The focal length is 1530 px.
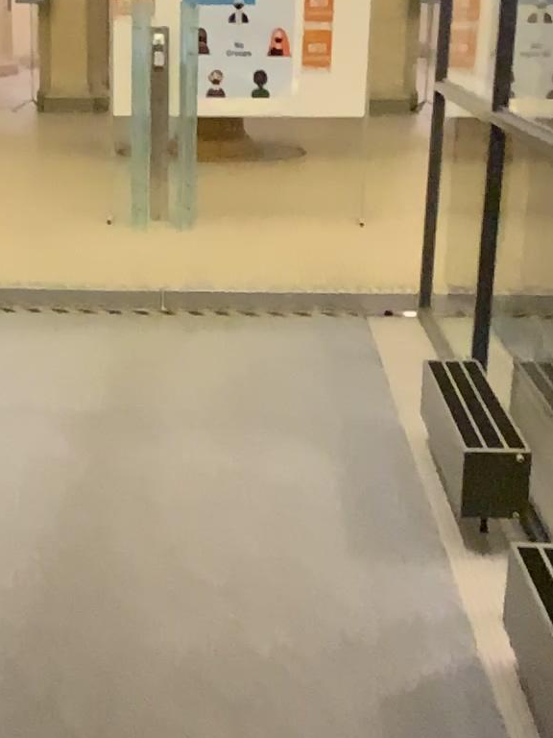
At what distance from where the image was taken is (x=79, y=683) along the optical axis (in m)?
3.60

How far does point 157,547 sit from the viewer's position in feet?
14.7

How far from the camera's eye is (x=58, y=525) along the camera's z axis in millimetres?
4629

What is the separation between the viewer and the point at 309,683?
3.66 metres

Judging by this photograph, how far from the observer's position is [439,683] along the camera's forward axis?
3.69 metres

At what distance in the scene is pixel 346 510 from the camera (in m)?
4.85
